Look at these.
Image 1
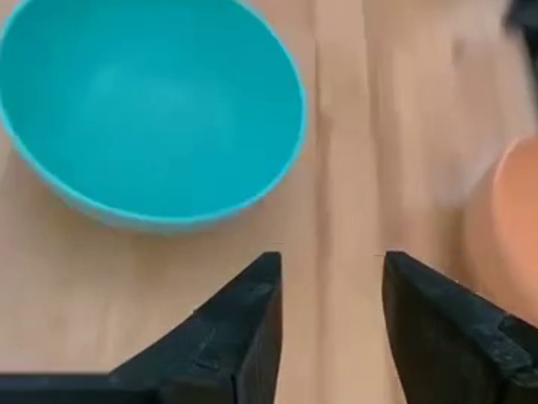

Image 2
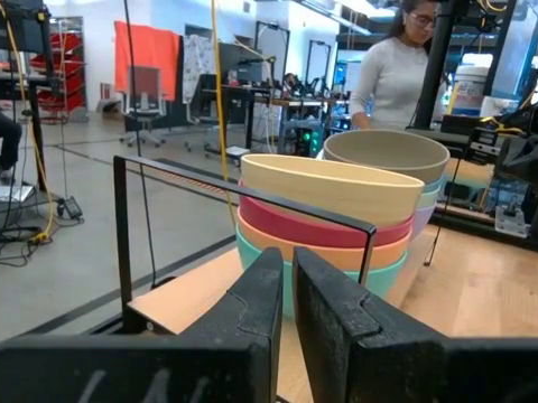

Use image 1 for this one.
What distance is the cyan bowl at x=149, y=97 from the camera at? 29.3 centimetres.
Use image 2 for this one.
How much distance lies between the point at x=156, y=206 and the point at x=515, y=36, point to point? 258.9 centimetres.
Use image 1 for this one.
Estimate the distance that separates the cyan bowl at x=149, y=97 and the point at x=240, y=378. 25.6 centimetres.
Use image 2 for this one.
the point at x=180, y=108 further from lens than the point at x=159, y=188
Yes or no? Yes.
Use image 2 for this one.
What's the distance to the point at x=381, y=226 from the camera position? 26.4 centimetres.
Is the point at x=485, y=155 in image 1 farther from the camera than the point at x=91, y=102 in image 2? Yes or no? No.
